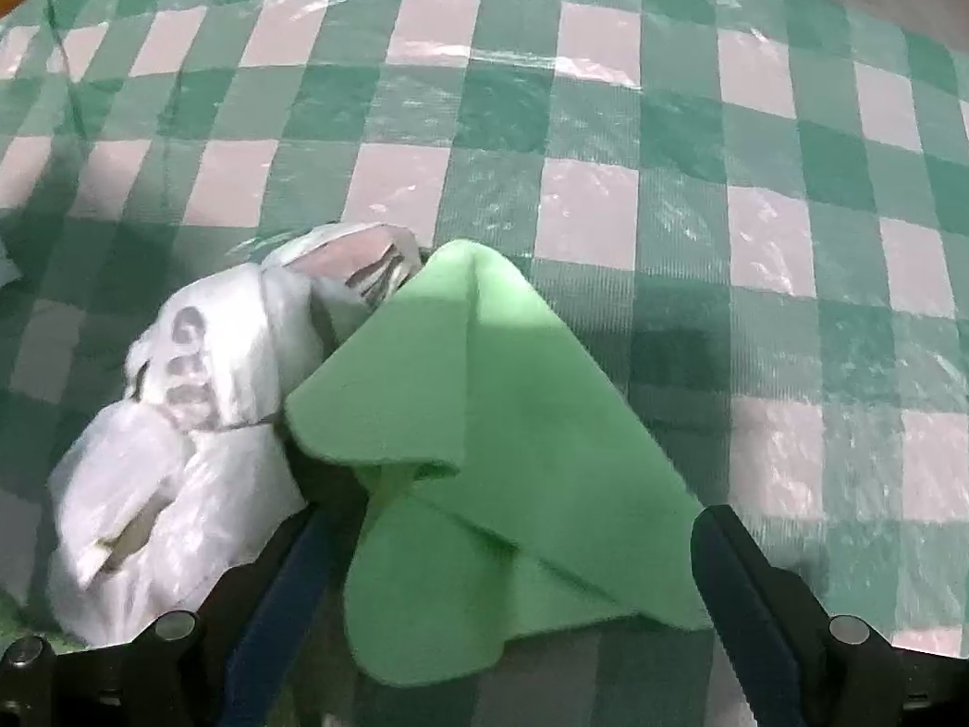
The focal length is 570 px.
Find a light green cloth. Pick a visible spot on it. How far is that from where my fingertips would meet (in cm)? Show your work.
Where the fingertips would meet: at (516, 523), depth: about 12.9 cm
Light green cloth: at (527, 509), depth: about 12.9 cm
Forward = object depth - fingertip depth = 12.9 - 12.9 = 0.0 cm
Right of the fingertips: about 0.2 cm
Down from the fingertips: about -0.3 cm
Total distance = sqrt(forward^2 + right^2 + down^2) = sqrt(0.0^2 + 0.2^2 + (-0.3)^2) = 0.4 cm
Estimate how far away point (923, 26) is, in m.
0.769
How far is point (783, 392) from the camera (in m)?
0.149
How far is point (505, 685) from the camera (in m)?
0.124
